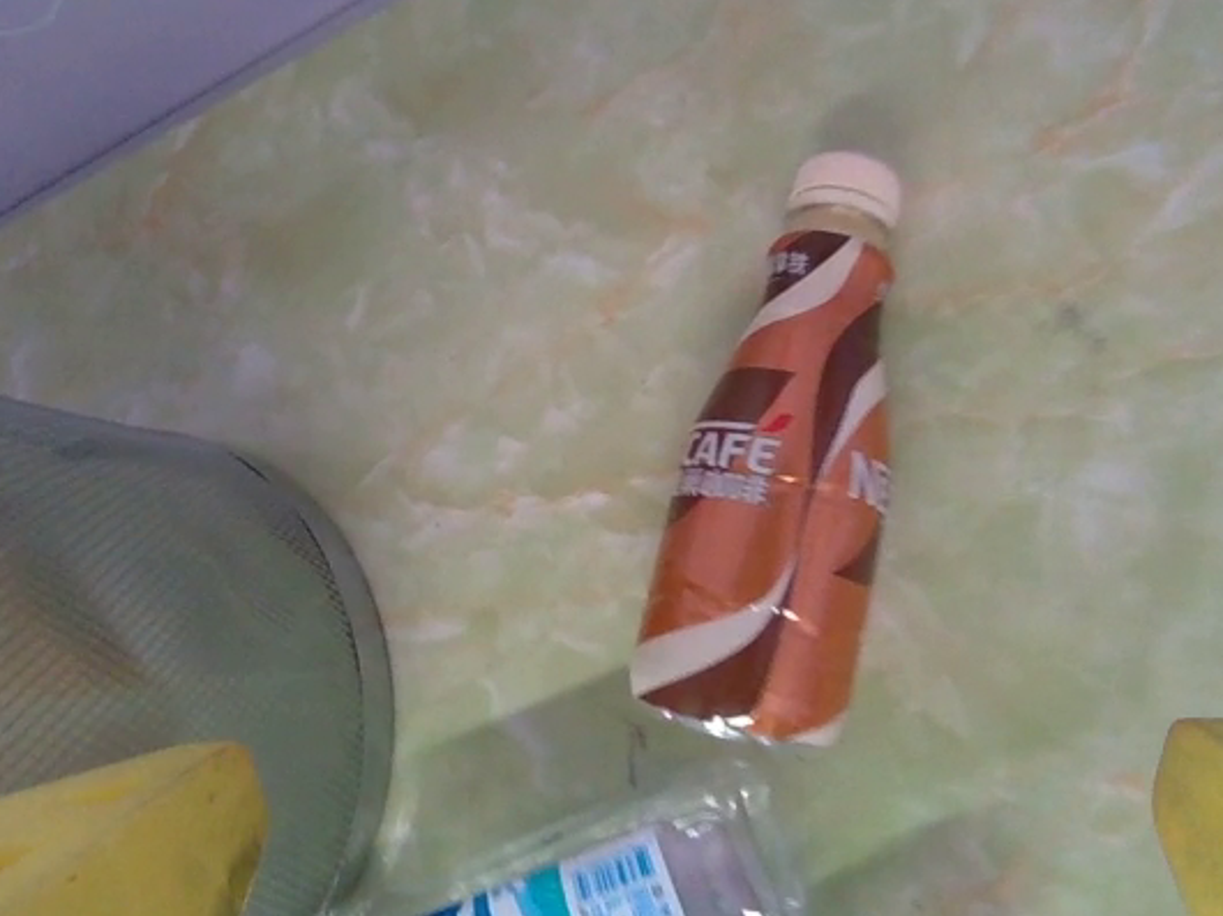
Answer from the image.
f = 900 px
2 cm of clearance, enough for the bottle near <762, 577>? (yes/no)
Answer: No
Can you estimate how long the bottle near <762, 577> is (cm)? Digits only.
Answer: 16.5
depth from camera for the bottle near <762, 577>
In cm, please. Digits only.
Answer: 22.0
